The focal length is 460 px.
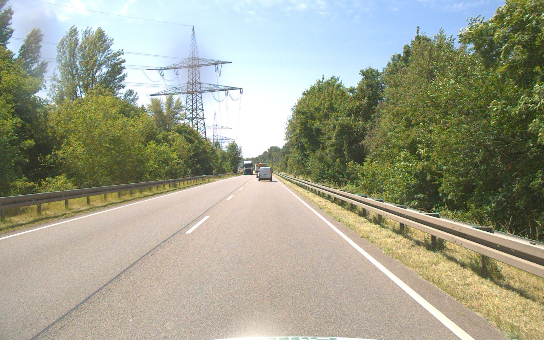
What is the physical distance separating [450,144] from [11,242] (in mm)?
11644

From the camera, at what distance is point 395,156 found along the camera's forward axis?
2125 centimetres

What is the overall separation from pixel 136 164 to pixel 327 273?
32594 mm

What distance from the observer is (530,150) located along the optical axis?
41.2 ft

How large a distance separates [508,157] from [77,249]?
12609 millimetres

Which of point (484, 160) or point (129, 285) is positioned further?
point (484, 160)

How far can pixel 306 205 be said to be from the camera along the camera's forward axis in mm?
19213

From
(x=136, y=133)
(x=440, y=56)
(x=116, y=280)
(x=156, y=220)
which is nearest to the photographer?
(x=116, y=280)

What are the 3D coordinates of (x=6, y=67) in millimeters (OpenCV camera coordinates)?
(-20398, -7168, 34498)

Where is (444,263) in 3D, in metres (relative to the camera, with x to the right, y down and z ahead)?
(2.69, 1.47, 7.32)

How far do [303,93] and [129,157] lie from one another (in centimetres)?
3828

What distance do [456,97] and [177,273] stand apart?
34.3 ft

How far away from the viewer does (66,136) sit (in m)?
29.0

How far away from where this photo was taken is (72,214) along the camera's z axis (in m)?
14.5

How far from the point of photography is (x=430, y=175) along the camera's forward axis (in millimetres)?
17663

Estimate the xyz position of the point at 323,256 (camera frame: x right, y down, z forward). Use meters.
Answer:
(0.82, 1.49, 7.99)

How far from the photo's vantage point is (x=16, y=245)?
9137 millimetres

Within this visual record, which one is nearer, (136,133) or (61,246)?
(61,246)

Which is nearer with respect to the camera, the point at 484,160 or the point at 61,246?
the point at 61,246

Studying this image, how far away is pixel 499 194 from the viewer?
546 inches

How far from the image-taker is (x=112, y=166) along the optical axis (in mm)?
32773

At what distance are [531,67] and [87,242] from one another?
39.3 ft

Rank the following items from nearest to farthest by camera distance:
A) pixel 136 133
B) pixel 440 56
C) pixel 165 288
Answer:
pixel 165 288, pixel 440 56, pixel 136 133
